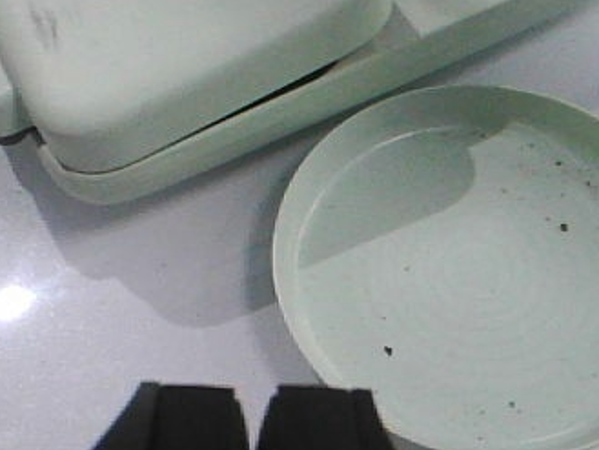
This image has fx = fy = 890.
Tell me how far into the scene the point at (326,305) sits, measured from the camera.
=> 39.7 cm
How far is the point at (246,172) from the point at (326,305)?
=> 8.4 cm
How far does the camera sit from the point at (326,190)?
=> 42.4 cm
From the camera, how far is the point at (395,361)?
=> 38.4 cm
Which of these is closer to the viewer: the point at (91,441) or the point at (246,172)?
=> the point at (91,441)
